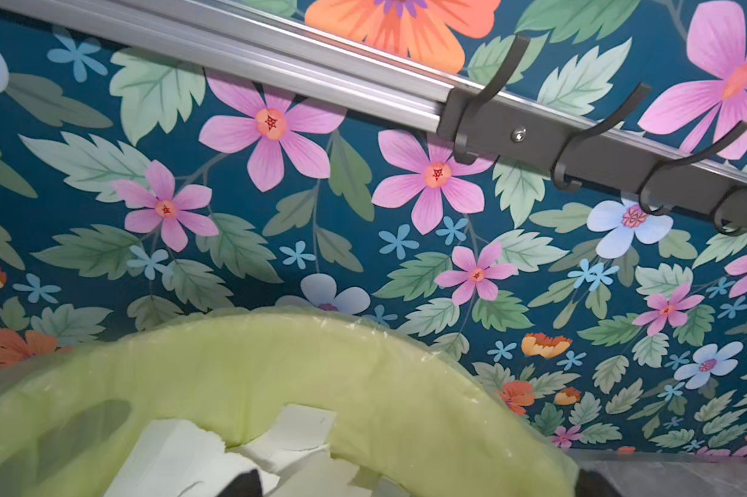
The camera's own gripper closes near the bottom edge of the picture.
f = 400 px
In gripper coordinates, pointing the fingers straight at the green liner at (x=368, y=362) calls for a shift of 3cm left and 6cm down.
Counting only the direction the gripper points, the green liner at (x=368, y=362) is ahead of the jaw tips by 12cm.
